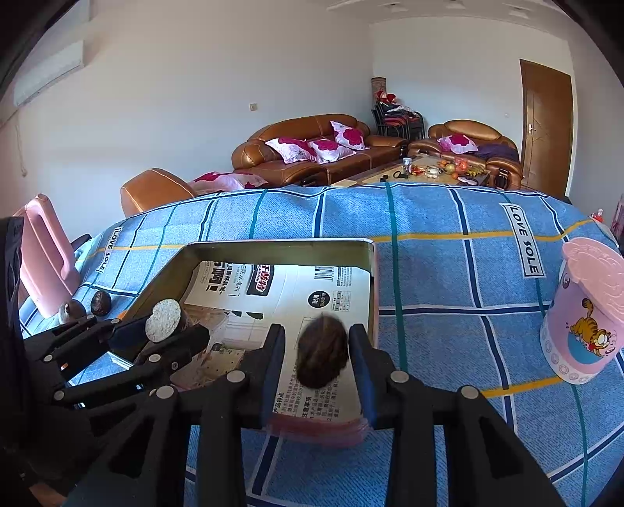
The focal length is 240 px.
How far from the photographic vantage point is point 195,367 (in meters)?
0.17

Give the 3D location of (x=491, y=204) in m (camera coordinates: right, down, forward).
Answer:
(0.199, -0.072, 0.209)

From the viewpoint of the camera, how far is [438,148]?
249.7 cm

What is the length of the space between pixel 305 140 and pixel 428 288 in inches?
102.47

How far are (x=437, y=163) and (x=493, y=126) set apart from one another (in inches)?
90.78

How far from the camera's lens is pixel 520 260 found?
0.579 feet

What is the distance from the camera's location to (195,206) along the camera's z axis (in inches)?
12.17

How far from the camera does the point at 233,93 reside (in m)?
1.94

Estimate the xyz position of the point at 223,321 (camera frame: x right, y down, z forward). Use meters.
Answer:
(-0.083, 0.049, 0.204)

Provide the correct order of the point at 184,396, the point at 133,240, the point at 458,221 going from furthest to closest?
the point at 133,240 > the point at 458,221 > the point at 184,396

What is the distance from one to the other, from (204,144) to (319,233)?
2409 millimetres

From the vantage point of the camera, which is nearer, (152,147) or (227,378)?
(227,378)

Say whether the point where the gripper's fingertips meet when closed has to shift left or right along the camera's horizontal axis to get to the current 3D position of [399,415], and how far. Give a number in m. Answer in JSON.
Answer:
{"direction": "right", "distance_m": 0.025}

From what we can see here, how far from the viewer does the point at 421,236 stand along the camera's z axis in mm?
219

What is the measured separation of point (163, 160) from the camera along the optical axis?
1776mm

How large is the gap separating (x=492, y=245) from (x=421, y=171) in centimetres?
156.8

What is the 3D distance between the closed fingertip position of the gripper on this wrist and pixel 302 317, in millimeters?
70

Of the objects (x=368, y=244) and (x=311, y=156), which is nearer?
(x=368, y=244)

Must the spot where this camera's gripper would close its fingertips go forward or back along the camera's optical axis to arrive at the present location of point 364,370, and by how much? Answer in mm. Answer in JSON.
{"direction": "back", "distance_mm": 44}

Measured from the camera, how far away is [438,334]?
0.541 ft

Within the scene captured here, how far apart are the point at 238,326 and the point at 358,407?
0.12m

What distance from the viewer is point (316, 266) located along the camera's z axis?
23.1cm

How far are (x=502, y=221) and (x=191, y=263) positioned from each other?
0.35m

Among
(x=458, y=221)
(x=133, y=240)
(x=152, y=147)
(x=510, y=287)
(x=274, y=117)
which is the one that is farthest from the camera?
(x=274, y=117)

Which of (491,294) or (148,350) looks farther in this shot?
(491,294)

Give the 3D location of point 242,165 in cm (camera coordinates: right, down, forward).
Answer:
(-72.2, -103.2, 217.4)

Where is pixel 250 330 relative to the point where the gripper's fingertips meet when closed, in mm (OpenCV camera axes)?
(-55, 15, 64)
